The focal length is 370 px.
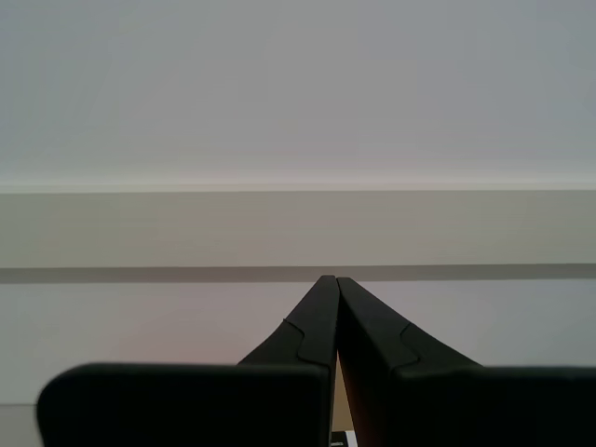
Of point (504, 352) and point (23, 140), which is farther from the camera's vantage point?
point (504, 352)

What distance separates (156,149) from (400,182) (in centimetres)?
22.7

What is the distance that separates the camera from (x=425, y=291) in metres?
0.37

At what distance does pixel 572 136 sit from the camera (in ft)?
1.08

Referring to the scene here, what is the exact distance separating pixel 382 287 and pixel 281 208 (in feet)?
0.41

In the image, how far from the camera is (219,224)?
32.2 centimetres

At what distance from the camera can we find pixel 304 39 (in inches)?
11.98

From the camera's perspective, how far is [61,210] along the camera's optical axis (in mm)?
290

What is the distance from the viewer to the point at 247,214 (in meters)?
0.33

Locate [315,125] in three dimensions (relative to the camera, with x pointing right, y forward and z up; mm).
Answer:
(16, 337, 90)

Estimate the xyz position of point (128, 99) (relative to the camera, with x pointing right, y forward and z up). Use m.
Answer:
(-0.140, 0.304, 0.103)

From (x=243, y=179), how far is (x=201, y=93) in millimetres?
81

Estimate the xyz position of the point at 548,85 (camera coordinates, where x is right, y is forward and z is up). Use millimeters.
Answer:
(216, 314, 119)

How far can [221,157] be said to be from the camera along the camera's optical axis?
1.065ft

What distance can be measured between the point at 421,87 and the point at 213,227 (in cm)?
21.9

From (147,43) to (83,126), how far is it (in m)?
0.09

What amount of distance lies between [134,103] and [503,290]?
0.40 metres

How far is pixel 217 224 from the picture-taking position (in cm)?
32.2

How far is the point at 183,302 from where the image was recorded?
0.31 meters
